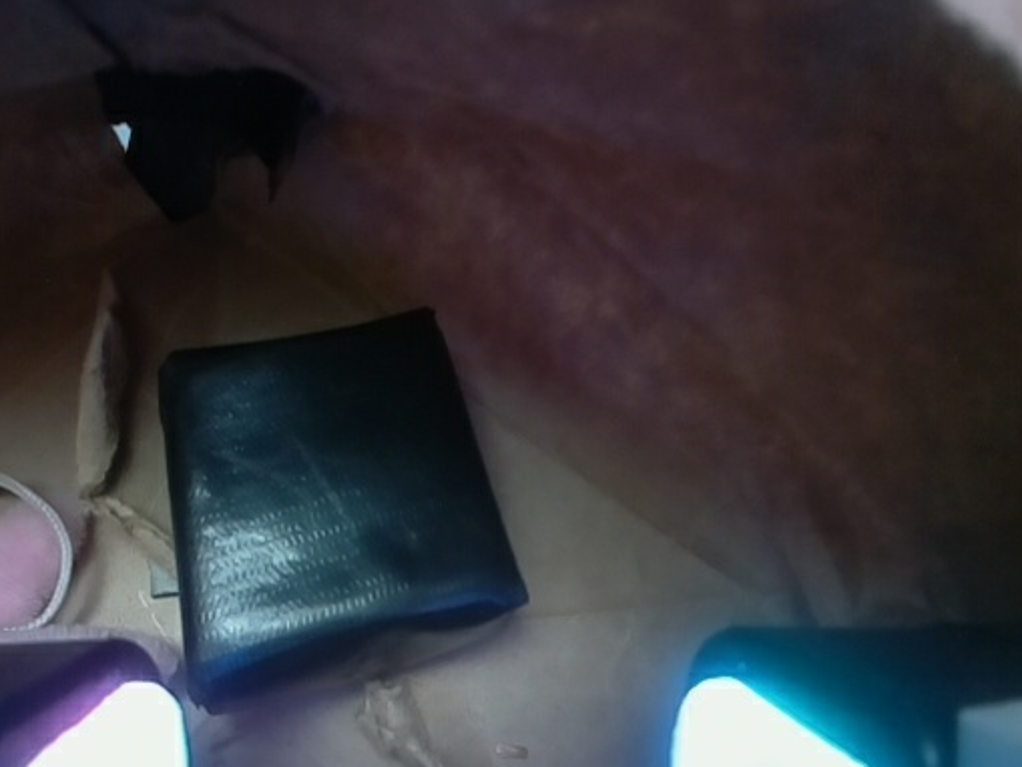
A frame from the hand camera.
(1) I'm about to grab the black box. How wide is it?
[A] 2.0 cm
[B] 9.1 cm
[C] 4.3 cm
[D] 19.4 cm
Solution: C
